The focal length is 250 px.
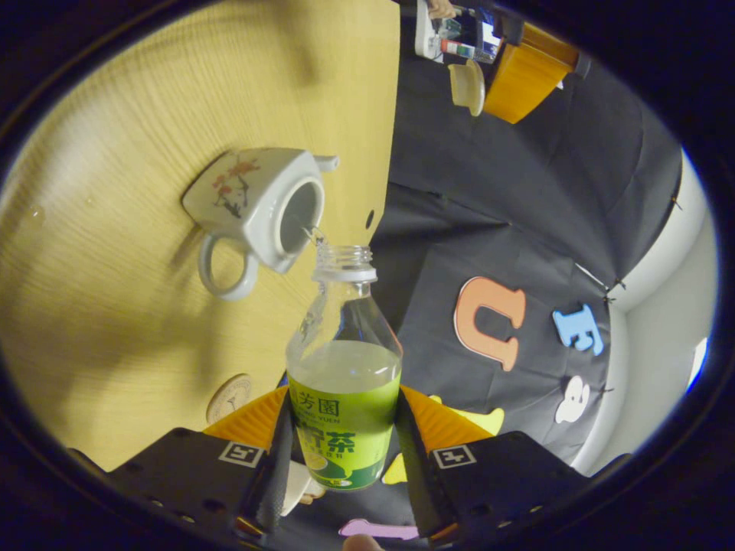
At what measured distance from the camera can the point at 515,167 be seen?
739mm

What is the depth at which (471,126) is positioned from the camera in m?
0.732

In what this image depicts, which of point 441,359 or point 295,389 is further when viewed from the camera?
point 441,359

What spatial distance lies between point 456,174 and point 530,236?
53.0cm

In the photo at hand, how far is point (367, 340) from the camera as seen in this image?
0.359 feet

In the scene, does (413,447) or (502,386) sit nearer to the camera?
(413,447)

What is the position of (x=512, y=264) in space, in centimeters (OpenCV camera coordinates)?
(62.1, -5.7, 91.5)

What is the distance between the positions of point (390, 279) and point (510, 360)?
1.753ft

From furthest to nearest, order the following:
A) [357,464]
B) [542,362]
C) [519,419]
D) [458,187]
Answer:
[458,187]
[542,362]
[519,419]
[357,464]

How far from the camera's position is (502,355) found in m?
0.703

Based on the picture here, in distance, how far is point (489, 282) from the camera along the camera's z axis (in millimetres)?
840

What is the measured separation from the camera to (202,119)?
78mm

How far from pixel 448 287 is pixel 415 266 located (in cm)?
13.7

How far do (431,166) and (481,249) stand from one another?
43.1 cm

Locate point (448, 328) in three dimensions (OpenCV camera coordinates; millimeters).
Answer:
(253, 185, 718)

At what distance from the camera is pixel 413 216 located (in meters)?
0.964

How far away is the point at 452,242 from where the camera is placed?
0.902 m

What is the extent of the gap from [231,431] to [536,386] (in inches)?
38.73

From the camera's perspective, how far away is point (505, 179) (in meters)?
0.790

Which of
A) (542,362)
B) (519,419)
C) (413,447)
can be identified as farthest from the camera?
(542,362)

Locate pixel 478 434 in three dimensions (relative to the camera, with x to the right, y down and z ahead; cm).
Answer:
(4.8, 7.5, 7.5)

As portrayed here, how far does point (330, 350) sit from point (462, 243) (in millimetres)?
913

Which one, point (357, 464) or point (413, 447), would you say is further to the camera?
point (357, 464)
